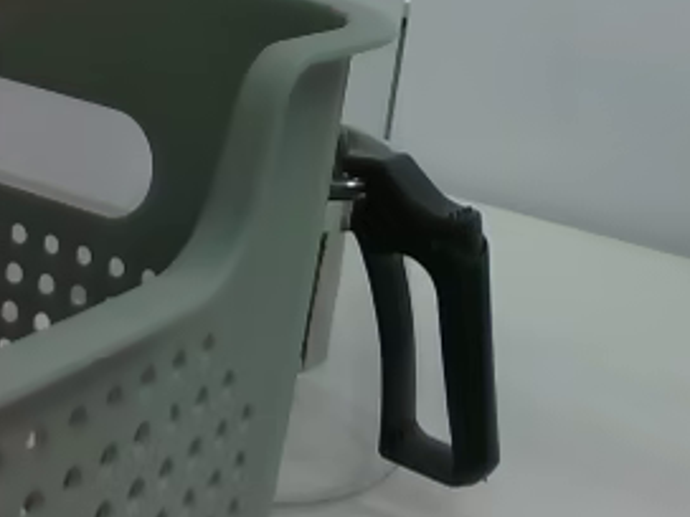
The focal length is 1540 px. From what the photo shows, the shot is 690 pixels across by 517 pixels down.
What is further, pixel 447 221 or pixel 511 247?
pixel 511 247

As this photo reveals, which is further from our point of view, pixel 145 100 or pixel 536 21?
pixel 536 21

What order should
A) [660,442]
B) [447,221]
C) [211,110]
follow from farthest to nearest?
[660,442], [447,221], [211,110]

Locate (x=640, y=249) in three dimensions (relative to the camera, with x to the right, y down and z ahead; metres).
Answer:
(0.168, -0.005, 0.877)

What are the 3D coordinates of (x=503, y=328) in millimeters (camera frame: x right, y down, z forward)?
(74, 33, 723)

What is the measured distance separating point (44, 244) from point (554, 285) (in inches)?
17.79

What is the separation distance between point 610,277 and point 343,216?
35.1cm

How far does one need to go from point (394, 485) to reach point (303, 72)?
312mm

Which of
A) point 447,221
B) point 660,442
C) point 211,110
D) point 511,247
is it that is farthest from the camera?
point 511,247

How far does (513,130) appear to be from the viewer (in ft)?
2.97

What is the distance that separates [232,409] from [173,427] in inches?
0.88

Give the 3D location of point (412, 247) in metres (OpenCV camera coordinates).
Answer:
(0.022, -0.004, 0.495)

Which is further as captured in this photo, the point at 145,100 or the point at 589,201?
the point at 589,201

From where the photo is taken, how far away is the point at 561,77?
0.89m

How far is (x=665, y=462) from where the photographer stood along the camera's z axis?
2.003ft

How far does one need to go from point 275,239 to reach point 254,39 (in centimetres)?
7.1

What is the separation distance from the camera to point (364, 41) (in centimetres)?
28.4

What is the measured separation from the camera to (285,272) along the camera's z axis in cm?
29.6

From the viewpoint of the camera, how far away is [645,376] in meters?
0.69

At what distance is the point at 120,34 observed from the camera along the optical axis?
0.36 meters

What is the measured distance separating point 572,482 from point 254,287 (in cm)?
32.3

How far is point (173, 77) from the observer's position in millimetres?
355

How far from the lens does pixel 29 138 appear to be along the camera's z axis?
0.62 m
